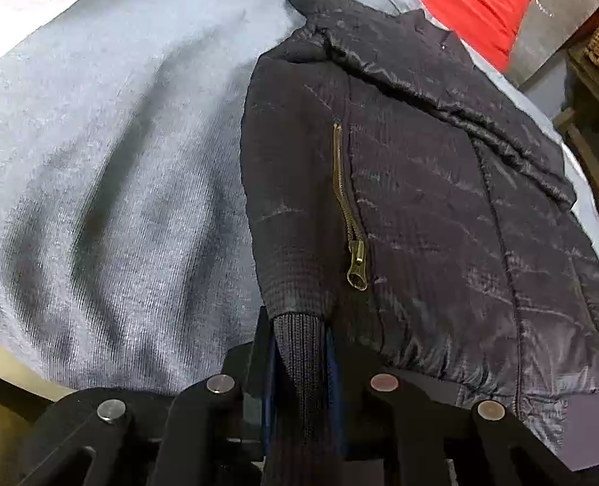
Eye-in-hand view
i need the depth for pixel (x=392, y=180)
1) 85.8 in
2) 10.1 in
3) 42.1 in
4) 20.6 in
2
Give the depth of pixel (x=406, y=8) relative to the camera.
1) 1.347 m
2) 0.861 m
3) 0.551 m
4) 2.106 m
3
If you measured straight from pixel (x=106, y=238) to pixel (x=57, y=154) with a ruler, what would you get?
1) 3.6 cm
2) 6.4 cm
2
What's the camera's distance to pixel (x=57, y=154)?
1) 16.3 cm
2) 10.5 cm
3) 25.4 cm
1
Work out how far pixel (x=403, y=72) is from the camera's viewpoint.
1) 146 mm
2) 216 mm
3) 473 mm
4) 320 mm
4
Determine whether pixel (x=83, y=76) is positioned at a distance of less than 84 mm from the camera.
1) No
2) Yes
1
